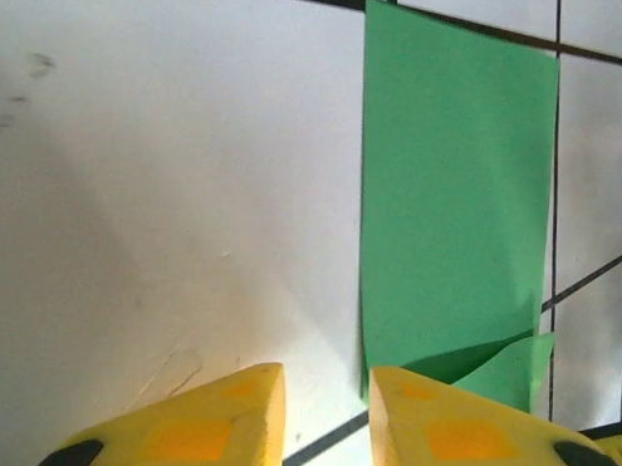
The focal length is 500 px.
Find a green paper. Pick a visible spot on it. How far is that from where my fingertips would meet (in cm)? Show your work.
Where the fingertips would meet: pixel (325, 389), depth ≈ 9.4 cm
Green paper: pixel (459, 136), depth ≈ 14.4 cm
Forward = object depth − fingertip depth = 14.4 − 9.4 = 5.0 cm
Right of the fingertips ≈ 3.9 cm
Down from the fingertips ≈ -5.5 cm
Total distance = √(forward² + right² + down²) = √(5.0² + 3.9² + (-5.5)²) = 8.4 cm
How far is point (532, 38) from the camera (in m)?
0.172
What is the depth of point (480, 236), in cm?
15.7
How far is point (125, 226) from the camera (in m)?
0.080
